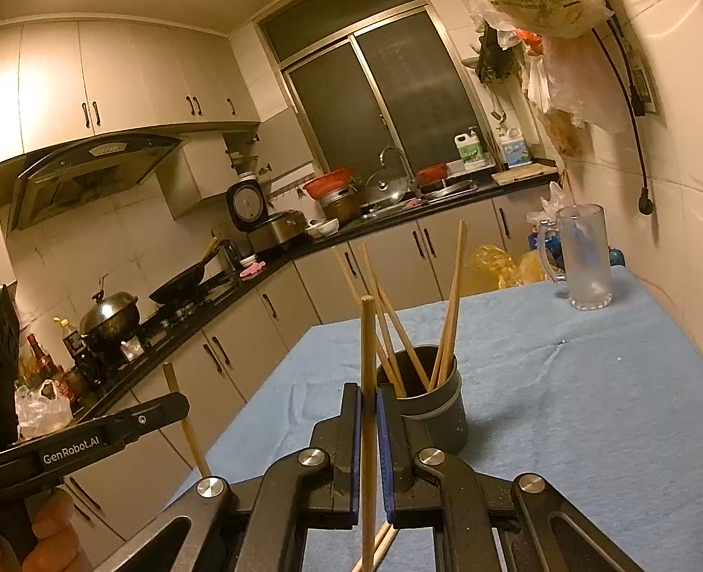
Can you tell how far the spot at pixel 592,250 is from the camera? Give it in metres. A rough figure will do. 0.4
From the camera's point of view, is the spot at pixel 315,286 or the spot at pixel 278,178 farther away? spot at pixel 278,178
nearer the camera? the spot at pixel 399,121 or the spot at pixel 159,82 spot at pixel 159,82
How far does the spot at pixel 437,202 lie from the point of view of this shot? Give it in metres. A rough figure will do. 1.4
What is the depth value of the spot at pixel 84,289? Give it in metres. A rough figure will do. 1.1
